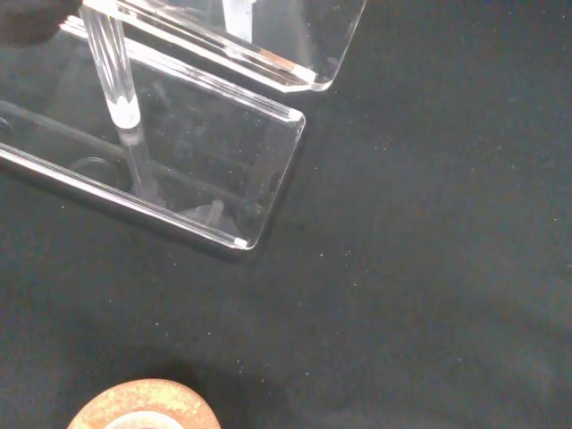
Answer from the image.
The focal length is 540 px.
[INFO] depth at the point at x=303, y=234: 330 mm
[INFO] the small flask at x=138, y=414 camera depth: 259 mm
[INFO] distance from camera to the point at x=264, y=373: 304 mm
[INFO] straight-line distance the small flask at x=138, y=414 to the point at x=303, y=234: 134 mm
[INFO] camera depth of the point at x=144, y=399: 263 mm
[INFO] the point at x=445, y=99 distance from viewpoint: 373 mm
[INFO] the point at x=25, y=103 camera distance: 325 mm
